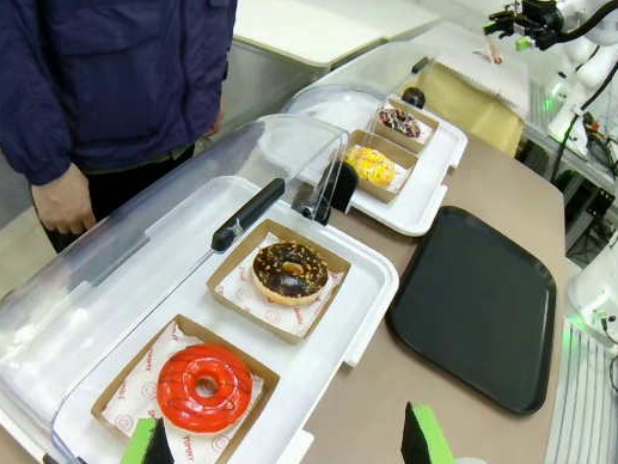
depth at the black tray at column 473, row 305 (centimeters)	58.5
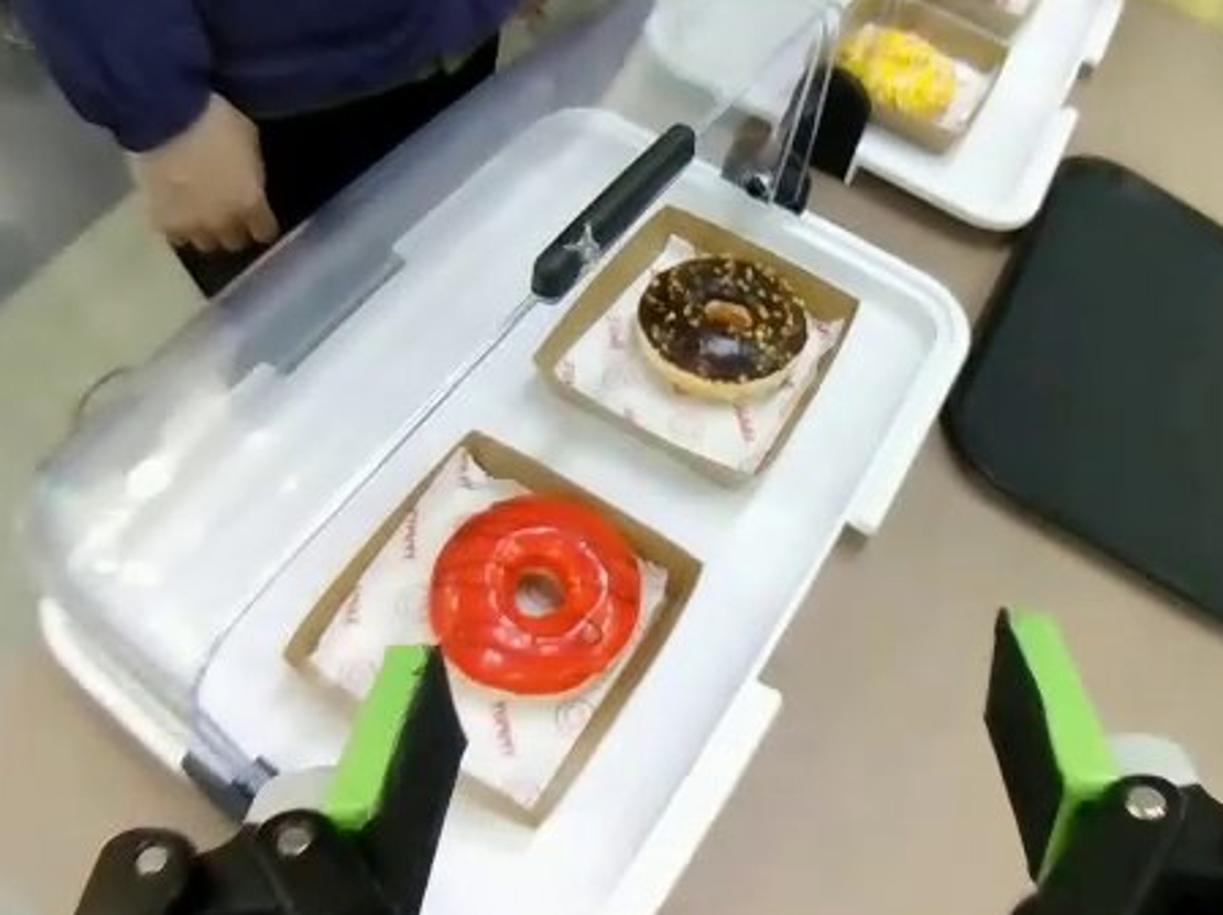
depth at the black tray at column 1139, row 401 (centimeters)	57.9
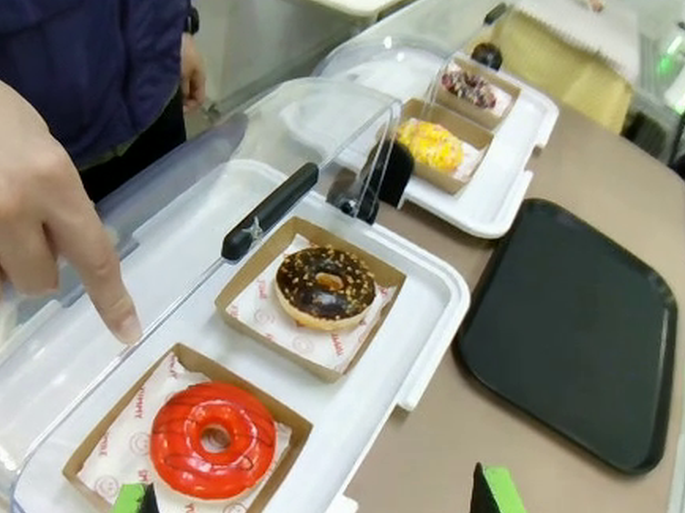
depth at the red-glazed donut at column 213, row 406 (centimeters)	41.5
